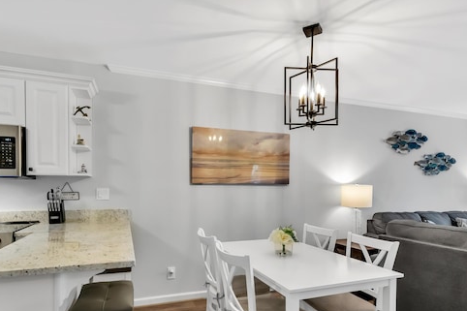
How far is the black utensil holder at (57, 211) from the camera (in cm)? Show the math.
Edge pixels: (56, 199), (56, 223)
True size ≈ 21.7 cm
Size in pixels = 223 − 199 = 24 px
Focal length ≈ 300 px
Distance = focal length × true size / size in pixels = 300 × 21.7 / 24 = 271.2 cm
